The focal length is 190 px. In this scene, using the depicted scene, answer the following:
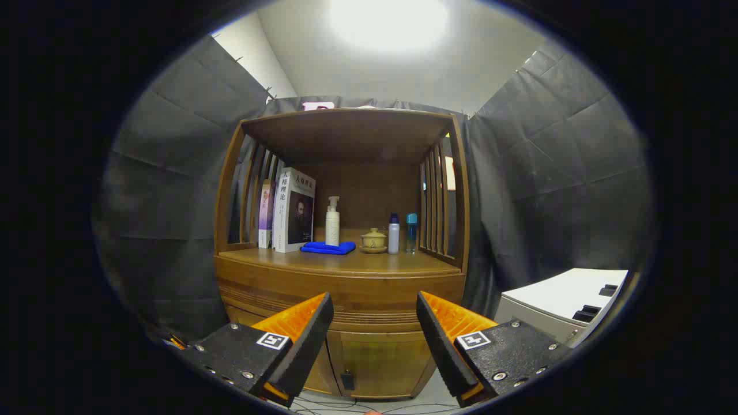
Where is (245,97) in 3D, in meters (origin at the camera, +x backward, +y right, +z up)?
(-0.946, -1.045, 1.093)

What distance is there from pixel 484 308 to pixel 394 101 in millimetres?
2159

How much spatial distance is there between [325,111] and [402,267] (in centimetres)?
43.3

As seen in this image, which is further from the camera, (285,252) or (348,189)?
(348,189)

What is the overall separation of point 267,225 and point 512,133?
4.611 ft

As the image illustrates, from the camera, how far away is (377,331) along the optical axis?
29.8cm

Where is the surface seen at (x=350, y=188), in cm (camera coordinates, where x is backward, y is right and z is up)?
(-70.9, -9.3, 11.8)

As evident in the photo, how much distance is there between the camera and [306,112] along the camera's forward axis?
0.364 metres

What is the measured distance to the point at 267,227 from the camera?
0.511 m

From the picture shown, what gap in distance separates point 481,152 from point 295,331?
60.61 inches

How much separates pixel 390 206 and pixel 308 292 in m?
0.482

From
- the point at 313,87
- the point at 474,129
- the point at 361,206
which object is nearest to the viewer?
the point at 361,206

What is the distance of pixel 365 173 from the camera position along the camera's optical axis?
0.715m

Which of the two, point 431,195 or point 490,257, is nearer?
point 431,195

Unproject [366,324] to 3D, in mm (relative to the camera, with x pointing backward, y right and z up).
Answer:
(-299, -15, -235)

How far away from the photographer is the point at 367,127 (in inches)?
17.35

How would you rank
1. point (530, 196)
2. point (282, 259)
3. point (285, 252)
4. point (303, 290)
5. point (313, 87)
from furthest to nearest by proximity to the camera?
point (313, 87) > point (530, 196) > point (285, 252) > point (282, 259) > point (303, 290)

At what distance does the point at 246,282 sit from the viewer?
30.1 cm

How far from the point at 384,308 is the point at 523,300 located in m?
0.374

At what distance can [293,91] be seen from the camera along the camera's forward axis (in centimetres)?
213.1

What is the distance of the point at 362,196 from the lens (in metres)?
0.707

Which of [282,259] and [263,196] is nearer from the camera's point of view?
[282,259]

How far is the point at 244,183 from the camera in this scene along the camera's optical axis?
44.2cm
